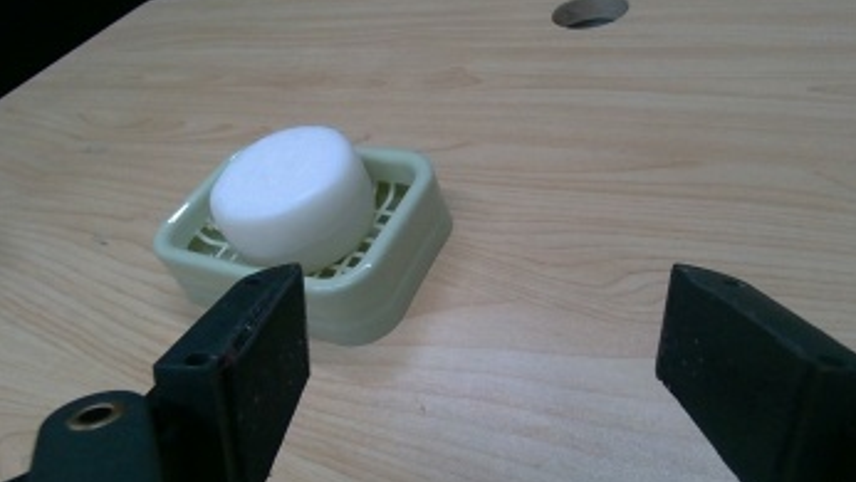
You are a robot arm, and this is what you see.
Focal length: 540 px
In this image, the depth of the round white soap bar at 293,191 is roughly 20.7 cm.
Straight-line distance, the pale green soap dish at 362,290 to the round white soap bar at 293,191: 4.8 cm.
The round white soap bar at 293,191 is approximately 6.1 cm in width.
